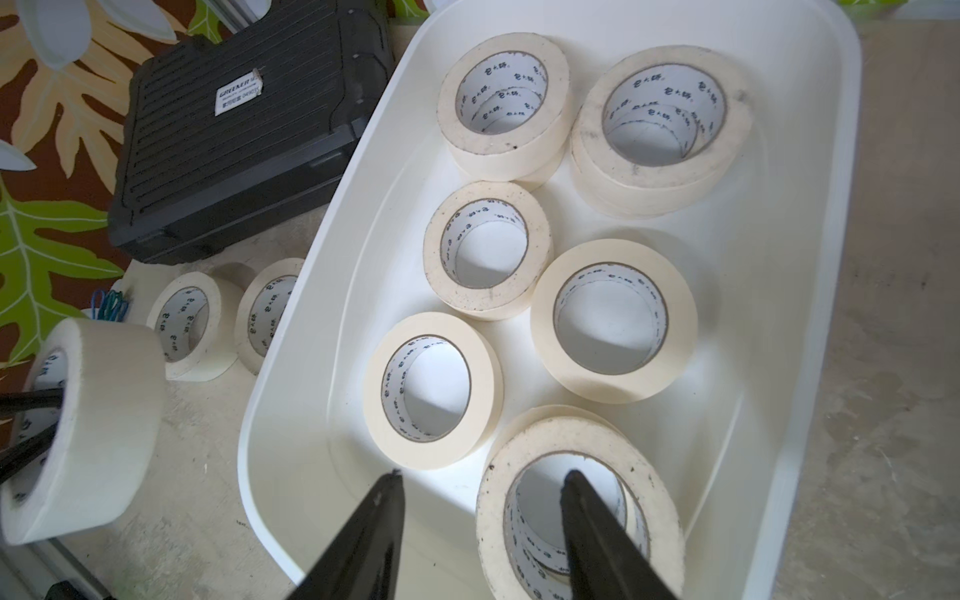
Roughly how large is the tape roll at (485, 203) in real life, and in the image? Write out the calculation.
Physical span ≈ 11.6 cm
Opposite edges: (457, 309), (517, 184)
Span in pixels = √((517 − 457)² + (309 − 184)²) = 139 px
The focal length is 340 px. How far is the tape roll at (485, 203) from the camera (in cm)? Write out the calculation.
Depth = focal length × physical span ÷ span in pixels = 340 × 11.6 ÷ 139 = 28.4 cm
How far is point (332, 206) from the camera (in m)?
0.28
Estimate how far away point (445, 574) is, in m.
0.25
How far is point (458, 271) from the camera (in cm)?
33.4
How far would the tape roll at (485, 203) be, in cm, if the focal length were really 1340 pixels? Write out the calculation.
Depth = focal length × physical span ÷ span in pixels = 1340 × 11.6 ÷ 139 = 111.8 cm
